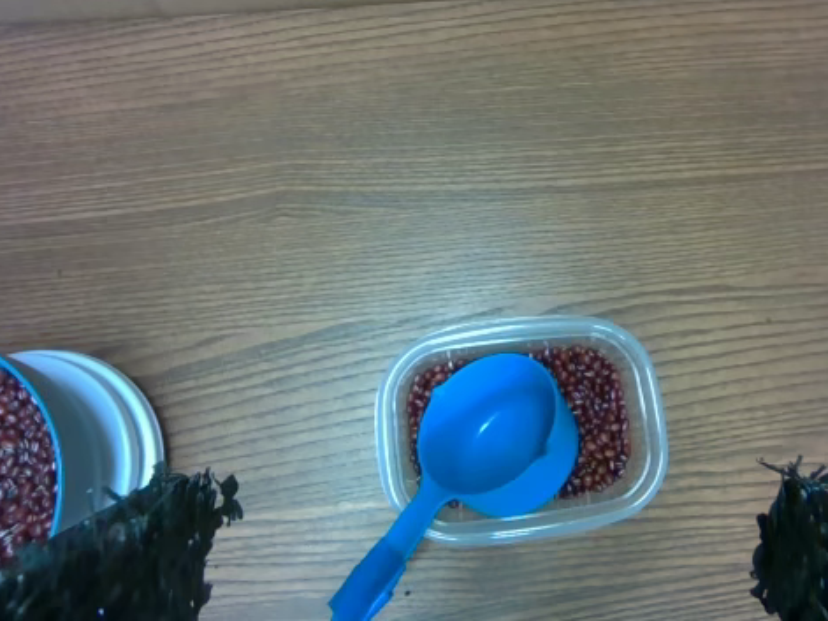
For the fingertips to be even with the small blue scoop, the arm must advance 15.4 cm.
The Euclidean distance from the gripper fingertips to the bowl near (475, 340) is 23.2 cm.
